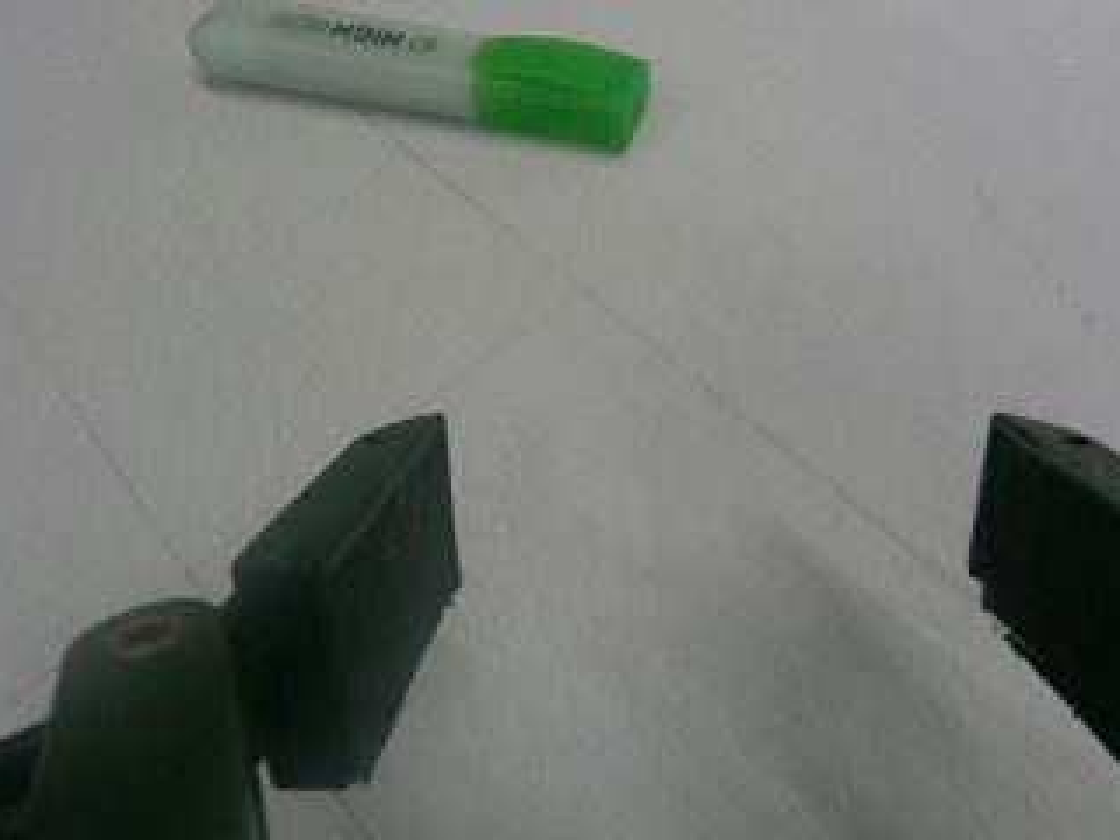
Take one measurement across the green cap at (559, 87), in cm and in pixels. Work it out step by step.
Actual span: about 4.2 cm
Edge pixels: (478, 73), (647, 104)
Apparent span = sqrt((647 - 478)^2 + (104 - 73)^2) = 172 px
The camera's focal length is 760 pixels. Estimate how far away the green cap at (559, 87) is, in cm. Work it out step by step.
Depth = focal length * actual span / apparent span = 760 * 4.2 / 172 = 18.6 cm
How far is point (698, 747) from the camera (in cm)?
11.8
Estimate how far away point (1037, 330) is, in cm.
16.2
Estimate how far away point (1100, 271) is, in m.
0.171
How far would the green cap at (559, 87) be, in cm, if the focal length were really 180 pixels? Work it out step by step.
Depth = focal length * actual span / apparent span = 180 * 4.2 / 172 = 4.4 cm
